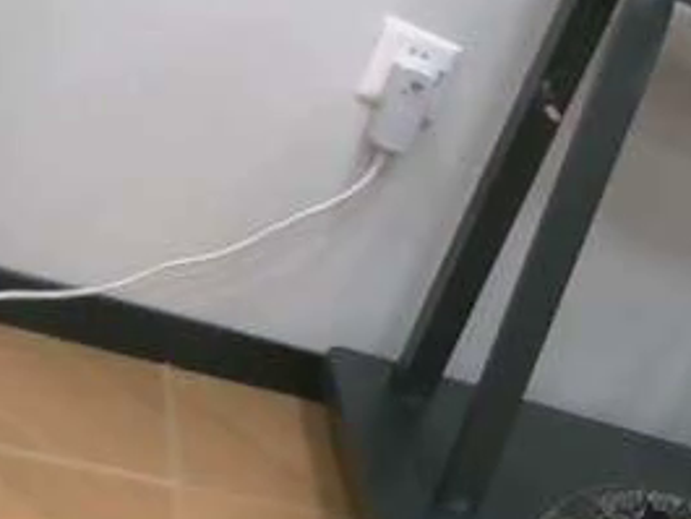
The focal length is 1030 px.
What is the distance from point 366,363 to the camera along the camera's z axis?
44.97 inches

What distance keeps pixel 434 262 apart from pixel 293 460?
278mm

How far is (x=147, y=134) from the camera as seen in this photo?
1068 mm

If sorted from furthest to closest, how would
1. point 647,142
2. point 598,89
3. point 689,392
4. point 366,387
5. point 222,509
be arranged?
point 689,392 → point 647,142 → point 366,387 → point 222,509 → point 598,89

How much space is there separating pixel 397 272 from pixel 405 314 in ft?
0.175

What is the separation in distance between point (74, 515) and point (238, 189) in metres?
0.391

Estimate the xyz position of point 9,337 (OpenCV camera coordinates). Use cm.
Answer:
(-34.0, 8.3, 108.8)

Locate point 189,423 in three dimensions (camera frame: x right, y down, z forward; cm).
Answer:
(-15.9, 17.0, 106.3)

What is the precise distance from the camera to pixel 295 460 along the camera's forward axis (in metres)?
1.072

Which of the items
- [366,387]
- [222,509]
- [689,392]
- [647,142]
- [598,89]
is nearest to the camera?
[598,89]

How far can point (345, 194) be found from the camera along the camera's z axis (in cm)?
111.2

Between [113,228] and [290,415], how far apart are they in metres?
0.274

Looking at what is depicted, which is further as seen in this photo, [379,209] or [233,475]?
[379,209]

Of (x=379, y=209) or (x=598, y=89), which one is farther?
(x=379, y=209)

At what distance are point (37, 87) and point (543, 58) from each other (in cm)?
47.7

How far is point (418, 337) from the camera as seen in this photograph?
1.076 m

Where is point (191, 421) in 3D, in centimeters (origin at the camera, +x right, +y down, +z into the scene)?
(-15.7, 16.8, 107.1)

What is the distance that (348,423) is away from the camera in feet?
3.261

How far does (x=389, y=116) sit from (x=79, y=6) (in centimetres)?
30.4

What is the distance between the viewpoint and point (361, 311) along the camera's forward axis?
1.181 m

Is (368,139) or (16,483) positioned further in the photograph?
(368,139)

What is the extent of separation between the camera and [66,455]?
36.69 inches

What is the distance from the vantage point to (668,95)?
114.5 centimetres
